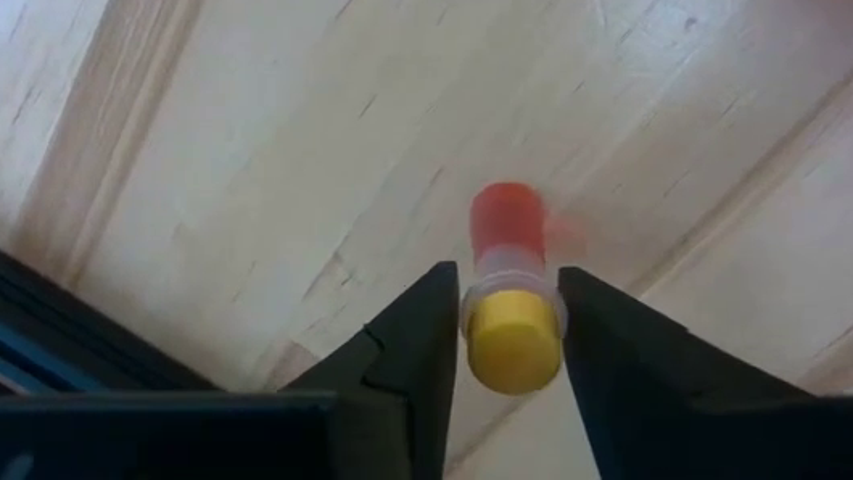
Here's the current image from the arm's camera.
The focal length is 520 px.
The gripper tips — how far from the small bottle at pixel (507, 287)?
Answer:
Around 0.8 inches.
